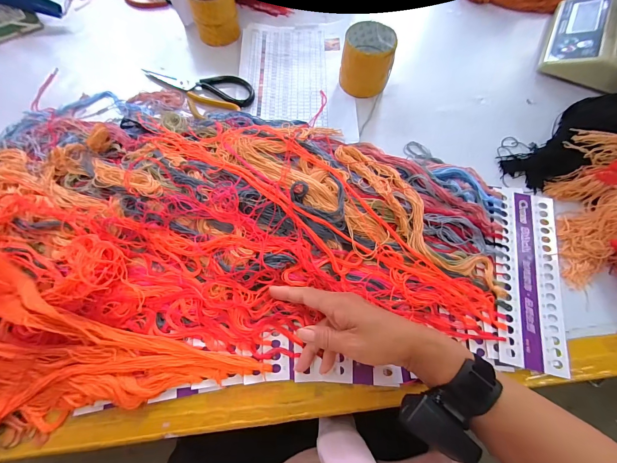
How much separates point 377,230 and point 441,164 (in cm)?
15.8

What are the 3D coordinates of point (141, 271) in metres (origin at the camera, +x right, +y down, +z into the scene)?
(-0.213, 0.051, 0.368)

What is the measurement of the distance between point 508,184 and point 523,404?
0.311 metres

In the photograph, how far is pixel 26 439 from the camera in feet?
1.040

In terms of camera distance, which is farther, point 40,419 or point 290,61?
point 290,61

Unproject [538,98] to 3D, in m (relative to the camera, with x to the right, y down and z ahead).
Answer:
(0.412, -0.238, 0.517)

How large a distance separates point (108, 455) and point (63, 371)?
32.37 inches

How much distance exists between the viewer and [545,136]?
47.9cm

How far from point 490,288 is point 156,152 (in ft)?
1.631

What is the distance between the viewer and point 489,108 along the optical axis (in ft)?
1.691

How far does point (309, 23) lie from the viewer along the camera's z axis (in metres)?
0.594

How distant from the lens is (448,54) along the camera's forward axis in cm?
57.7

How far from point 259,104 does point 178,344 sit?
0.401 metres

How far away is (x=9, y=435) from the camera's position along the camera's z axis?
316mm

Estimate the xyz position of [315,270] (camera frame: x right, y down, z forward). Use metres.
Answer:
(0.009, 0.048, 0.362)

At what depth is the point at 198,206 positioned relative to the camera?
1.250ft

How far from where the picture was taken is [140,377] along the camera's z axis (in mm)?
336

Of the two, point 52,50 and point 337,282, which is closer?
point 337,282

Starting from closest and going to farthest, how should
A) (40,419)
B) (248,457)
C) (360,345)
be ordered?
(360,345) < (40,419) < (248,457)

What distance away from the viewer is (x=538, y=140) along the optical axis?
0.476 metres

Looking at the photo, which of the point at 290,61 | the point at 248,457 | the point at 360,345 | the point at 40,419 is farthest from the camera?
the point at 290,61

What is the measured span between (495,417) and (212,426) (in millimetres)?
286
